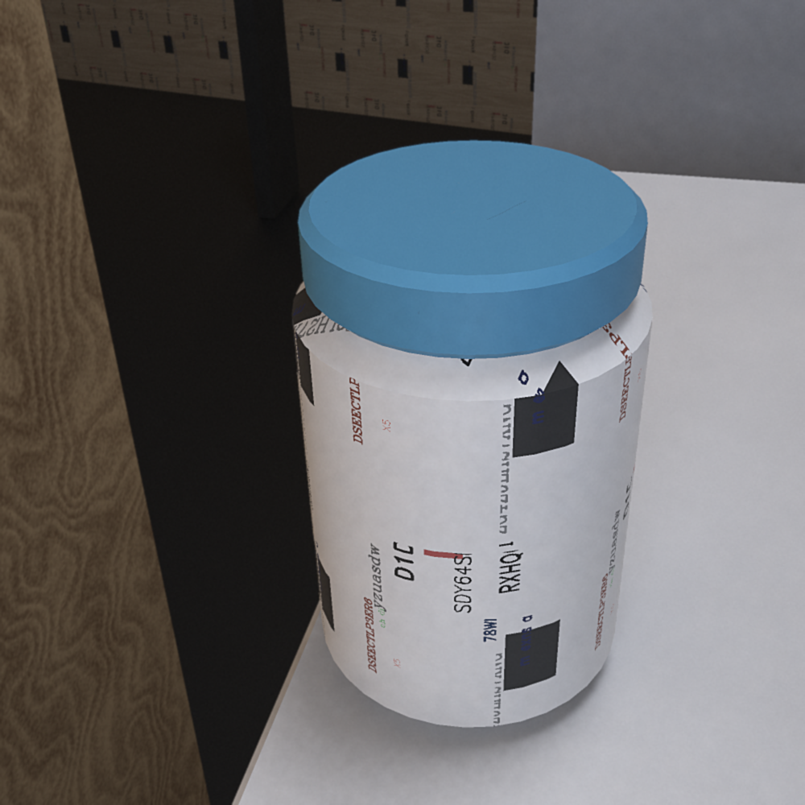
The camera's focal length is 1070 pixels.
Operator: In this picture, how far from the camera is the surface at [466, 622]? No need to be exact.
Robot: Maybe 20 centimetres.
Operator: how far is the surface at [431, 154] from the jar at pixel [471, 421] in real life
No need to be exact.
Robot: Looks like 6 centimetres.
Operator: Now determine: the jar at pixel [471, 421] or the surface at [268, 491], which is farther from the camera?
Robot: Farther: the surface at [268, 491]
